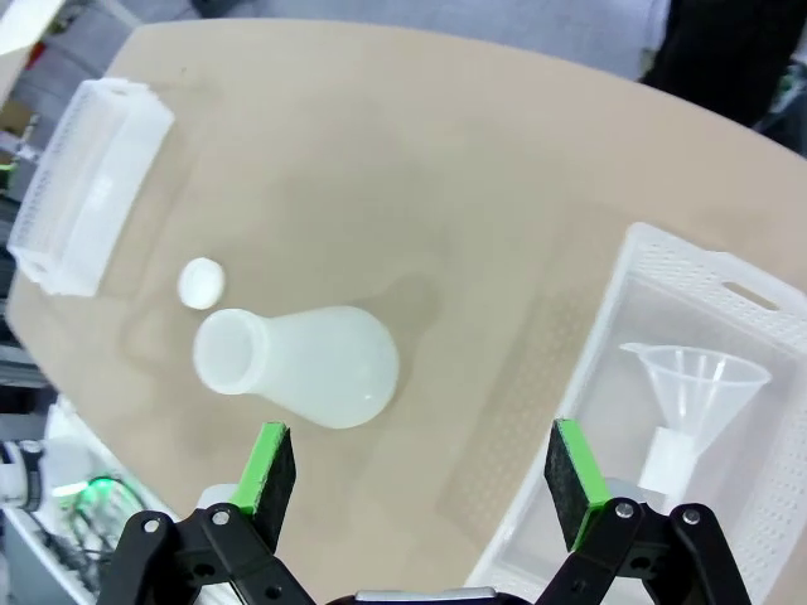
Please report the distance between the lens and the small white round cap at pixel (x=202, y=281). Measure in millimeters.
Approximately 448 mm.
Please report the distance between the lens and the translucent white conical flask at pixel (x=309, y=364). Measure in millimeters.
Approximately 273 mm.
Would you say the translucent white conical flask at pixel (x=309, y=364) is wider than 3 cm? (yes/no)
yes
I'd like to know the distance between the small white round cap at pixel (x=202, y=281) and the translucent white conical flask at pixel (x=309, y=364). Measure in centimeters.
It's about 24.3 cm.
